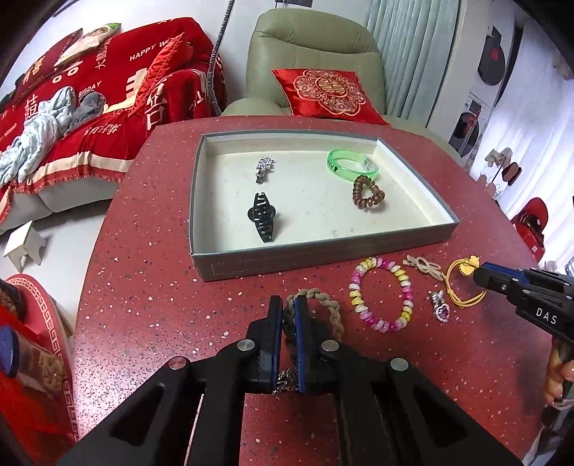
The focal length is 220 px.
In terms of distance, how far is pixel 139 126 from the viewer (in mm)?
587

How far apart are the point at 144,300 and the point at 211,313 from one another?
6.1 cm

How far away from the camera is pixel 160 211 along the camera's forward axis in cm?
21.6

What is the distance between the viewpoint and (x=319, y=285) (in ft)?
0.60

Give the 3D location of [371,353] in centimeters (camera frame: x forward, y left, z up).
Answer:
(14.7, -6.3, -8.3)

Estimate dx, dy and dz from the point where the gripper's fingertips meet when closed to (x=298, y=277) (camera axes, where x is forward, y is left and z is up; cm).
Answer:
(5.4, -0.8, 0.8)

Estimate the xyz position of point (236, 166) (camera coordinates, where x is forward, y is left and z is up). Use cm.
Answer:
(27.3, 7.0, 10.3)

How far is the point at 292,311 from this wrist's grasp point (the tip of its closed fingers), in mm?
8

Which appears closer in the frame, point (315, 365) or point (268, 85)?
point (315, 365)

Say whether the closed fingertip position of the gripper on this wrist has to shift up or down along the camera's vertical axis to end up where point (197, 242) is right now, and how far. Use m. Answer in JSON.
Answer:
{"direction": "up", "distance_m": 0.037}

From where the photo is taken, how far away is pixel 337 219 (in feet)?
0.75

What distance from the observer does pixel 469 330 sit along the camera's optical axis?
162mm

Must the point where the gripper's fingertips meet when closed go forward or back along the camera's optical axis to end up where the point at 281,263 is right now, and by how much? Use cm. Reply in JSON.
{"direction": "forward", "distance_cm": 4.3}

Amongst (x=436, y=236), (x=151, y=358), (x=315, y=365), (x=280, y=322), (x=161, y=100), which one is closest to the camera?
(x=315, y=365)

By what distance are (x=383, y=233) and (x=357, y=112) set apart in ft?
2.58

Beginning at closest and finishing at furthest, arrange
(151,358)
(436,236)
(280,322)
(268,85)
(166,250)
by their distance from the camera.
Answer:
(280,322) → (151,358) → (166,250) → (436,236) → (268,85)

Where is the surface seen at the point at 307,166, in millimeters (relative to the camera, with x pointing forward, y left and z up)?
(290, -25, 108)

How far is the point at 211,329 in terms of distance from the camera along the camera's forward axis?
5.80 inches

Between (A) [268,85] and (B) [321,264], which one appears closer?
(B) [321,264]

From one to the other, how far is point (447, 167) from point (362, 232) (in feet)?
1.34

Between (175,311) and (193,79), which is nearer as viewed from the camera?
(175,311)

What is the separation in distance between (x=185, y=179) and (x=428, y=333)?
1.057 ft

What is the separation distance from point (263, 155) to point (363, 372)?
30.0cm

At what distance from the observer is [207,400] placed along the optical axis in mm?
51

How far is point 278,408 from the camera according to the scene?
11.8cm

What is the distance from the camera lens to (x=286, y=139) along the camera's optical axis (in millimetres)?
303
